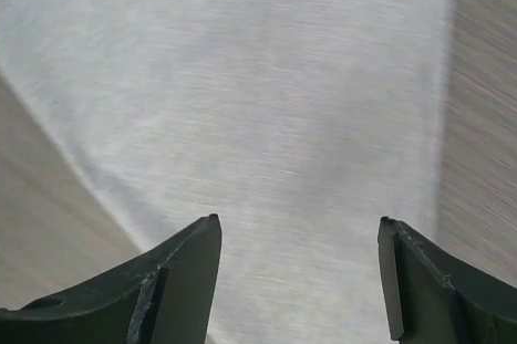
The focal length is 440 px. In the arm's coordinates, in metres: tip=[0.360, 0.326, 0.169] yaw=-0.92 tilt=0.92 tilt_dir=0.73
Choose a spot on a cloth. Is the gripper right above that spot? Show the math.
Cloth: pixel (238, 68)
Where the gripper would land: (325, 213)
Offset right in the picture: about -0.061 m
Offset up in the picture: about 0.100 m
Picture right, in the arm's axes = (cos(yaw), sin(yaw)) = (cos(-0.92), sin(-0.92)) = (0.606, -0.796)
Picture up, in the arm's axes = (-sin(yaw), cos(yaw)) = (0.796, 0.606)
Move = offset right * picture right + offset up * picture up = -0.061 * (0.606, -0.796) + 0.100 * (0.796, 0.606) = (0.043, 0.109) m
New position = tip + move = (0.360, 0.326) + (0.043, 0.109) = (0.403, 0.435) m
Distance to move = sqrt(0.043^2 + 0.109^2) = 0.117 m
Lined up (within 0.02 m)? 0.117 >= 0.02, so no
